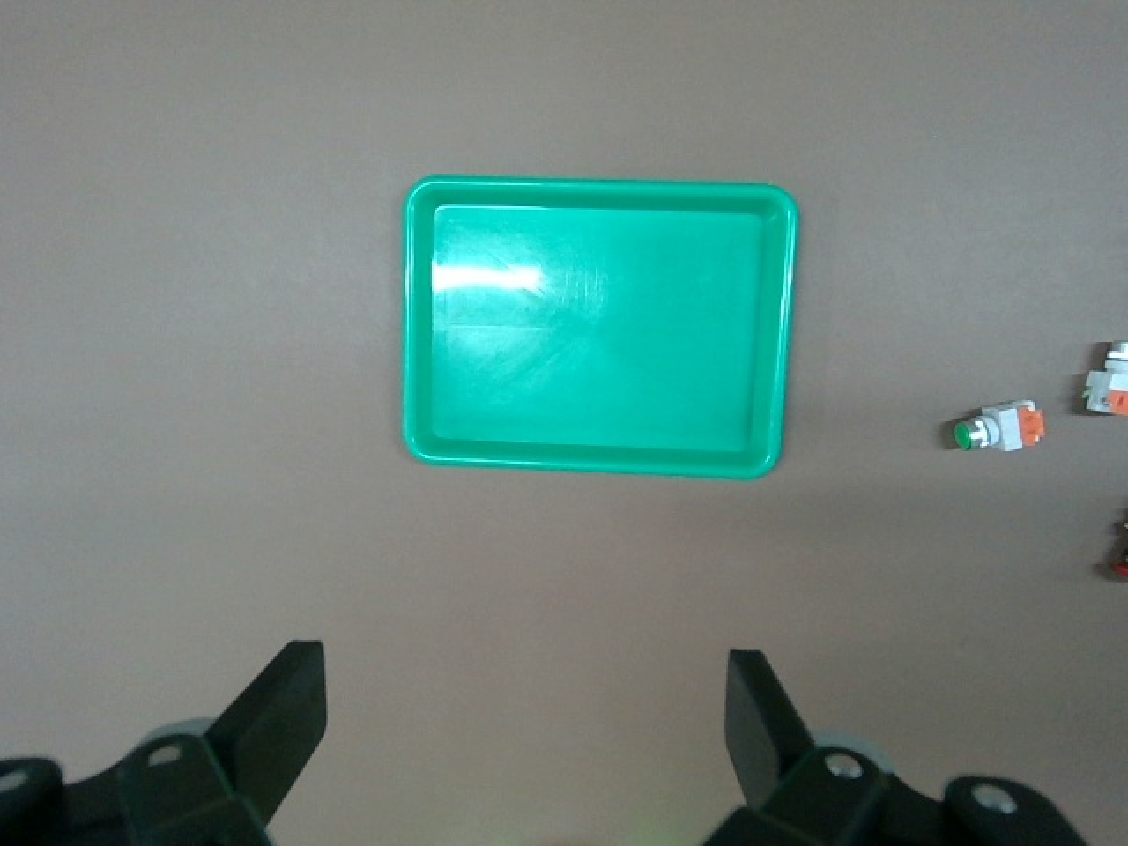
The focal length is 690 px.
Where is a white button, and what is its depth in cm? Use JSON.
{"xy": [1000, 429], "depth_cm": 58.6}
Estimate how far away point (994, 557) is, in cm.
63.2
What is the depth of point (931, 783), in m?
0.665
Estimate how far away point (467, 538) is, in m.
0.653
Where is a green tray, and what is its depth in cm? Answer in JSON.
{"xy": [600, 326], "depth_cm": 61.8}
